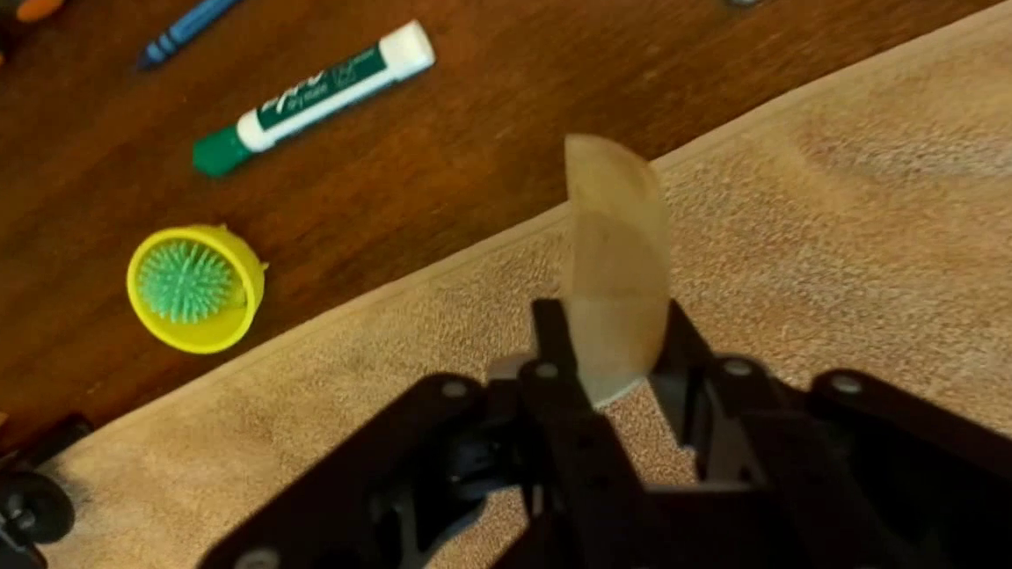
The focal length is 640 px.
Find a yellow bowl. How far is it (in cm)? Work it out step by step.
Pixel: (204, 337)
Opposite edges: (127, 289), (263, 289)
Span in the image = 263 - 127 = 136 px
True span ≈ 6.3 cm
Distance from the camera = focal length * true span / span in the image = 640 * 6.3 / 136 = 29.6 cm
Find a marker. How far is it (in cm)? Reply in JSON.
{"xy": [400, 55], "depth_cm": 27.1}
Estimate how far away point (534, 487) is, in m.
0.108
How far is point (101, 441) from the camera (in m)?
0.372
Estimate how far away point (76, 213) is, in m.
0.329
